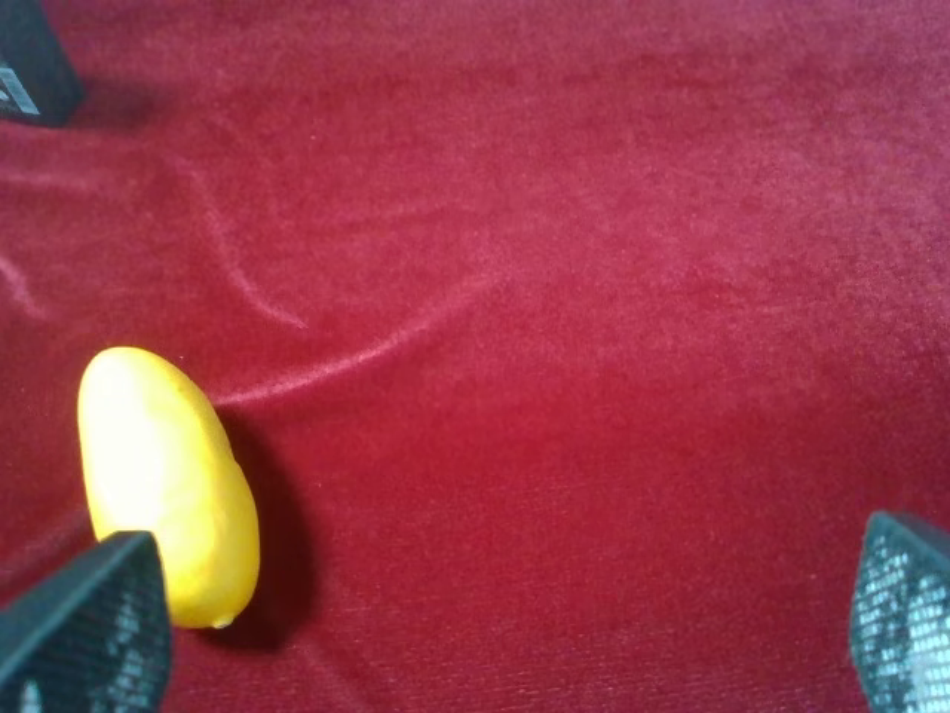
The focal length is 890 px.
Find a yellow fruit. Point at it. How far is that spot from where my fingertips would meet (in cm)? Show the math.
Where the fingertips would meet: pixel (507, 591), depth ≈ 12.0 cm
Yellow fruit: pixel (164, 474), depth ≈ 33.6 cm
Forward = object depth - fingertip depth = 33.6 - 12.0 = 21.6 cm
Right of the fingertips ≈ -12.0 cm
Down from the fingertips ≈ 1.1 cm
Straight-line distance = √(forward² + right² + down²) = √(21.6² + (-12.0)² + 1.1²) = 24.7 cm
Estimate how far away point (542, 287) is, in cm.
44.4
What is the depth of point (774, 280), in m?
0.437
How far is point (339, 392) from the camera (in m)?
0.418
